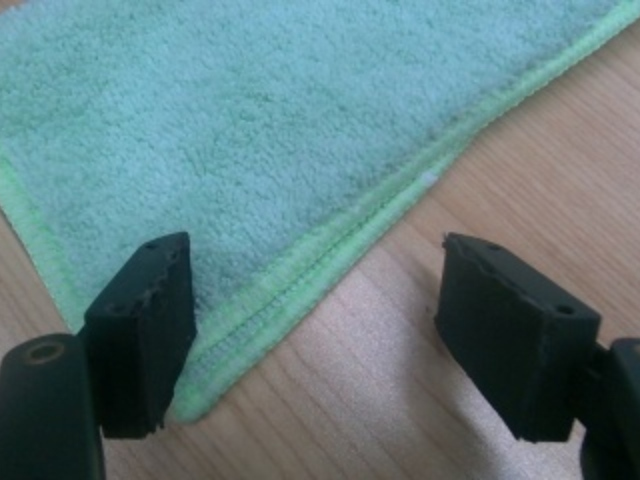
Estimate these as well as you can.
How far does the towel seen at (257, 129) lie from the point of view of this shot? Round it. Say it as you would aloud.
twelve centimetres

Judge whether the surface at (149, 367) lies more than 3 centimetres away from the camera.
yes

What distance separates the surface at (335, 315) from the camera? Round it. Say it as you would aloud.
eleven centimetres

